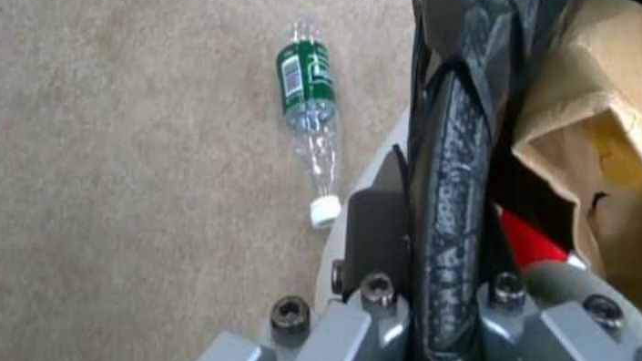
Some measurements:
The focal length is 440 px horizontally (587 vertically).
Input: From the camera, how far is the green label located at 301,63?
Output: 19 in
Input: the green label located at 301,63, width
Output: 2 in
